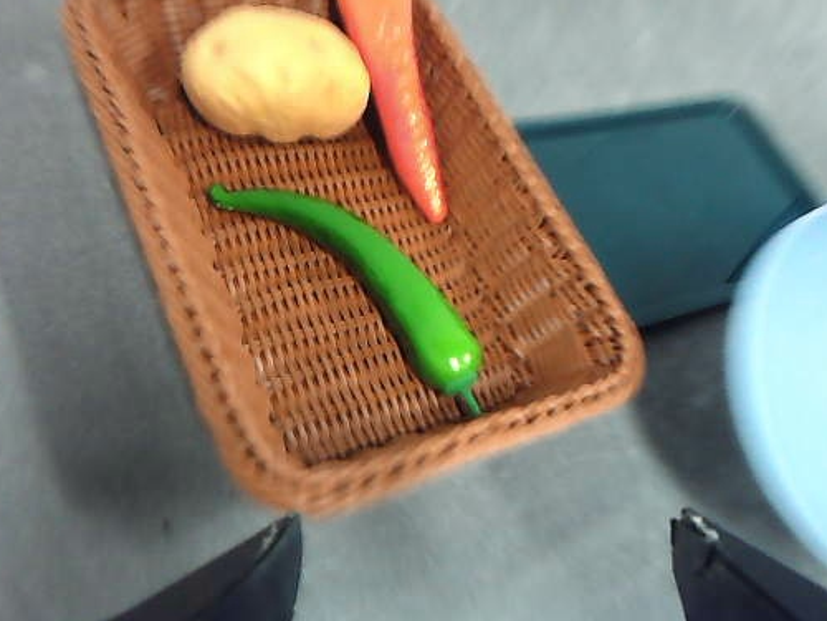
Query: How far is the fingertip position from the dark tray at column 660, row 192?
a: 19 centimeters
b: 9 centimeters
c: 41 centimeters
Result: c
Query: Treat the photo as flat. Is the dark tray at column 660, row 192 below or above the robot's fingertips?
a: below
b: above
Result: b
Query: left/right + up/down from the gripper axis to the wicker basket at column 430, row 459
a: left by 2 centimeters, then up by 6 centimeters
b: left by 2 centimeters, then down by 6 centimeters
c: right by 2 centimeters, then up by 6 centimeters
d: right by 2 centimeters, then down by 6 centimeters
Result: b
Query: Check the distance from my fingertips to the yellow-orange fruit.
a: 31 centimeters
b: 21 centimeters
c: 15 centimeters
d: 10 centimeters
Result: a
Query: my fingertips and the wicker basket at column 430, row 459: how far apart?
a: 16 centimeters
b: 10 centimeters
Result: a
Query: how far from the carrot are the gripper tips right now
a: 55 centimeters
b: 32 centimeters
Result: b
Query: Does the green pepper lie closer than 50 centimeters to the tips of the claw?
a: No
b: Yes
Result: b
